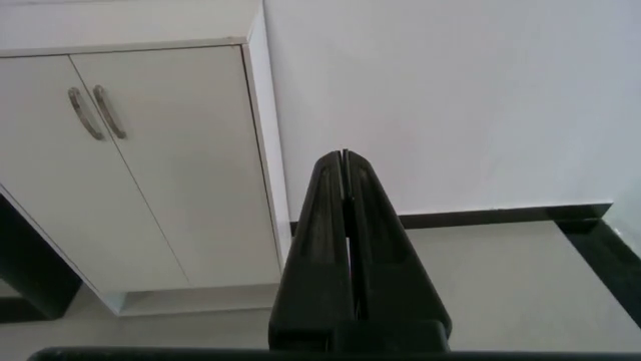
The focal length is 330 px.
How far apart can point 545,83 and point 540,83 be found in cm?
1.6

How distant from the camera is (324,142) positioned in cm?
112.9

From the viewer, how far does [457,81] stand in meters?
0.990

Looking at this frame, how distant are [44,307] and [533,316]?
64.71 inches

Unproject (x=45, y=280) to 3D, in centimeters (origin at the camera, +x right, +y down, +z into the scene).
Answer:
(-91.7, 33.7, 108.7)

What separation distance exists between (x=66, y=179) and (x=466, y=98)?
111.4 centimetres

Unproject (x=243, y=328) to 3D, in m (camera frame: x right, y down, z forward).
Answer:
(-0.252, 0.497, 1.089)

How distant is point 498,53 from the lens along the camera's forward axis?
0.936m

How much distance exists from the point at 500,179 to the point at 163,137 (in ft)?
3.954

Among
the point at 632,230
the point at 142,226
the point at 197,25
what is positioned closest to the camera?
the point at 197,25

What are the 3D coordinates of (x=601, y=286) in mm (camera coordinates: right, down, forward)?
(1018, 385, 1170)

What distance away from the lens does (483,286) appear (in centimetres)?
117.8

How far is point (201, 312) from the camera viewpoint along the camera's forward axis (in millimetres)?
1127

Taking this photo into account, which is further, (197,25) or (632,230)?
(632,230)

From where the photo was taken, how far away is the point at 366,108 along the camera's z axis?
3.422ft

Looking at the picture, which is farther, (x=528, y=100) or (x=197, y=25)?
(x=528, y=100)

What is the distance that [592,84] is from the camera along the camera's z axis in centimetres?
101.0

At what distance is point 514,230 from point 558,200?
248mm

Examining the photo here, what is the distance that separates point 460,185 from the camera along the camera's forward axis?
1.296 meters

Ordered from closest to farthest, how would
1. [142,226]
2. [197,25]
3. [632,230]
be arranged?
1. [197,25]
2. [142,226]
3. [632,230]

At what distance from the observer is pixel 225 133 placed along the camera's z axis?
2.231 ft

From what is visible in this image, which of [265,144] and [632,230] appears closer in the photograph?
[265,144]

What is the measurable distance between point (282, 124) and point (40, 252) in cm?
90.7
